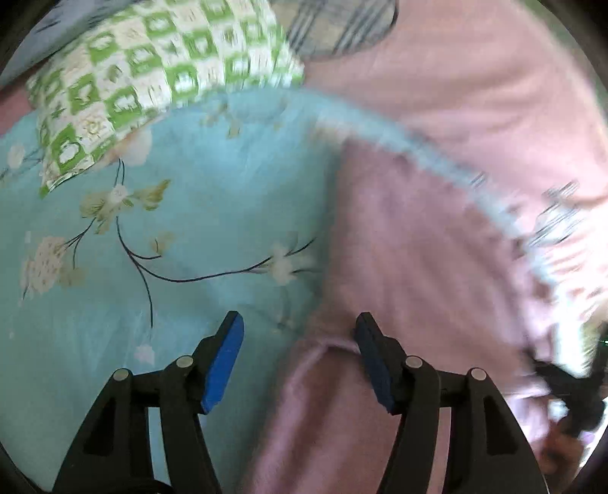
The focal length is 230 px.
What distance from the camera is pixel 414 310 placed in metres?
0.137

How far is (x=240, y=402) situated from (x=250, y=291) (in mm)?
70

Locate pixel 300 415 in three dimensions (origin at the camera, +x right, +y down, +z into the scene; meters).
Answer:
(0.000, 0.082, 0.101)

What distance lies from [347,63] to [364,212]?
0.256 meters

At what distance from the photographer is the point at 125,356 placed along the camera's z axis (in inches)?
3.88

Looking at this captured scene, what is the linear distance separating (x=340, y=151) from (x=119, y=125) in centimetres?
23.8

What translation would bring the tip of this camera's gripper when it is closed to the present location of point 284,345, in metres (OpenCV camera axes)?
(-0.010, 0.020, 0.006)

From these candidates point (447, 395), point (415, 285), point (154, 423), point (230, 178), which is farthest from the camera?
point (230, 178)

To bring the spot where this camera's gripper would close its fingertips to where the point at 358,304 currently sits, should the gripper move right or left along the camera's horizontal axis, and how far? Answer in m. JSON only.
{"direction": "right", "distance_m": 0.034}

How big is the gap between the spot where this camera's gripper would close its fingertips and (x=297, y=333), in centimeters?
2.0

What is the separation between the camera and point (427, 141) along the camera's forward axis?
0.299 meters

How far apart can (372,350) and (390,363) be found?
1.3 centimetres

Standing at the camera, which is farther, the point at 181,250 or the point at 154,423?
the point at 181,250

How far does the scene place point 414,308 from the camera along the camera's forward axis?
0.138 metres

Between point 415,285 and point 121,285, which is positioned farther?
point 415,285

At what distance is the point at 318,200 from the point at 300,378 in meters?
0.140

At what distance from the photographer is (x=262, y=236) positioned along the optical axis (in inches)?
6.60

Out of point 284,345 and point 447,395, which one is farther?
point 284,345

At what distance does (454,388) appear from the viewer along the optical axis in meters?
0.061

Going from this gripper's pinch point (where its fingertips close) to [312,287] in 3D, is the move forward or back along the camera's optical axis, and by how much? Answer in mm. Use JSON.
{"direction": "forward", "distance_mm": 33}

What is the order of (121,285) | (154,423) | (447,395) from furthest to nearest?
(121,285) → (154,423) → (447,395)

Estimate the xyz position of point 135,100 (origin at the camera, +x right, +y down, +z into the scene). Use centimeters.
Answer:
(-17.1, -16.2, 15.8)

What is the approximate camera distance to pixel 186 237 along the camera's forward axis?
0.150m

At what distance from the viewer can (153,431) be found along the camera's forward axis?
0.082 metres

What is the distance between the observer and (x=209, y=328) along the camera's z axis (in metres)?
0.127

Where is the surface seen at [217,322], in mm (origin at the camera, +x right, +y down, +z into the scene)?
(-49, 40, 130)

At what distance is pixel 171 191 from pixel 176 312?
0.098m
